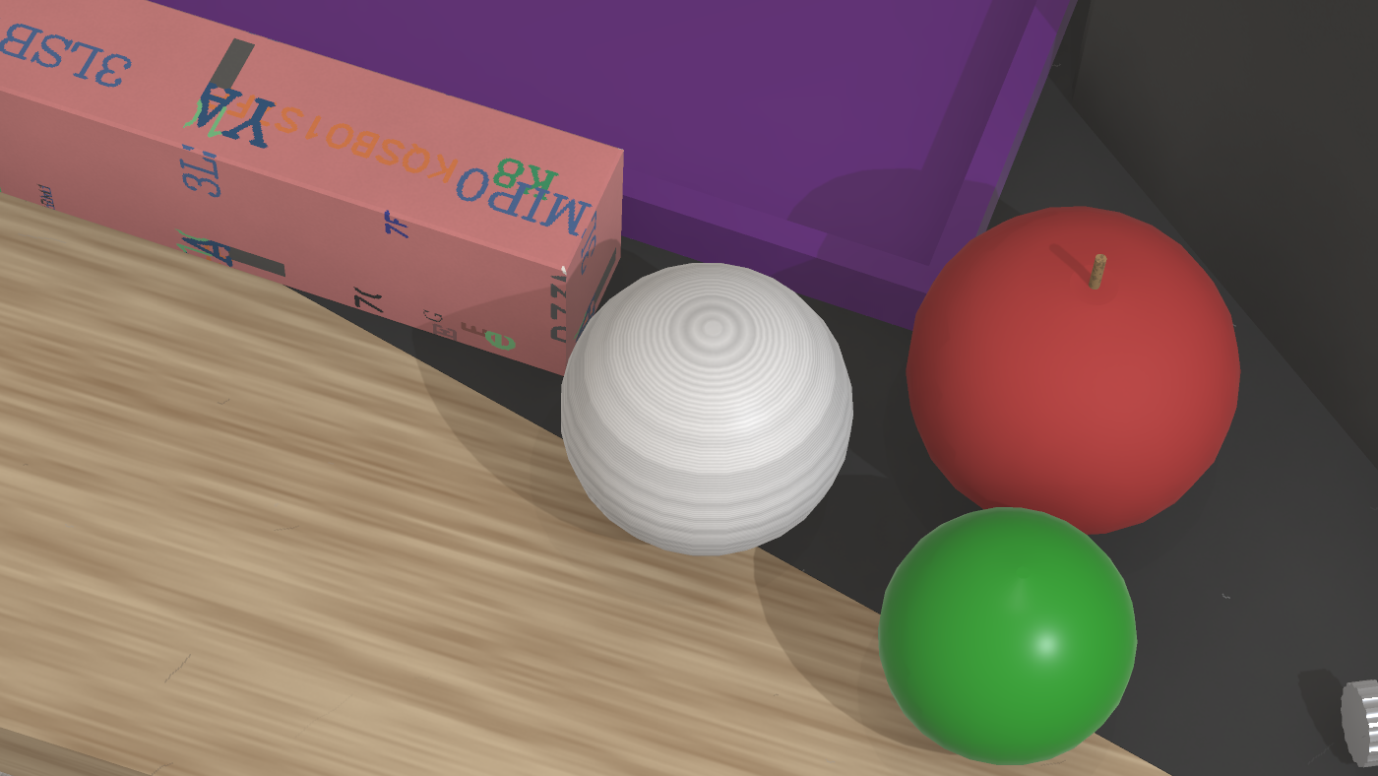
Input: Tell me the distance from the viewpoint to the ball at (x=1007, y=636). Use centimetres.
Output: 66.6 cm
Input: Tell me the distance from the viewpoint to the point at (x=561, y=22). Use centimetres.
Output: 81.6 cm
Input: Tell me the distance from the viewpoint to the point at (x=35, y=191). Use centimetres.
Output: 77.6 cm
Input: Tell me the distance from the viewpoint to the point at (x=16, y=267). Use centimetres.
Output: 77.2 cm
